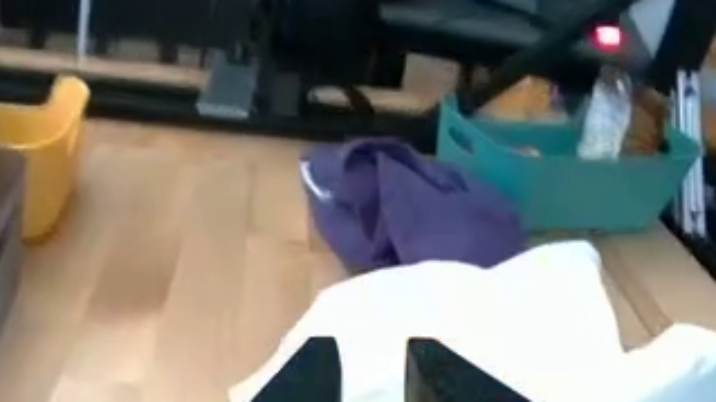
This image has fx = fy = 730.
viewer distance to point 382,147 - 0.46 meters
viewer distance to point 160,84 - 0.75 meters
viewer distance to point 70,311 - 0.43 meters
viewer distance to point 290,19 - 0.65 meters
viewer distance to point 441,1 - 1.06 meters
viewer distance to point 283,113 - 0.72 meters
